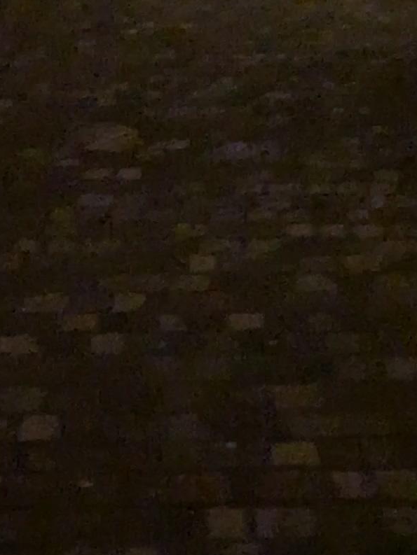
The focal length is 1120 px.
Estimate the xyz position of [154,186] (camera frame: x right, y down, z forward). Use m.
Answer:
(-0.16, -0.26, 3.25)

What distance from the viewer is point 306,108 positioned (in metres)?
3.87

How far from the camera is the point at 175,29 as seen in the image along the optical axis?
4.83 metres

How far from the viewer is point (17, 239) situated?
2.91 meters

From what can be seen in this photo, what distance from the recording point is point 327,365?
2.37 m

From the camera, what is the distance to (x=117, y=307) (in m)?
2.59

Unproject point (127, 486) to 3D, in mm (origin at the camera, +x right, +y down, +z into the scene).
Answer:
(-144, 373, 2000)

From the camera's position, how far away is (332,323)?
2527 millimetres

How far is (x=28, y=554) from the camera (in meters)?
1.83

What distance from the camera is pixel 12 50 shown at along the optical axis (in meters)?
4.48

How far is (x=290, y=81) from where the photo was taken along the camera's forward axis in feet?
13.5
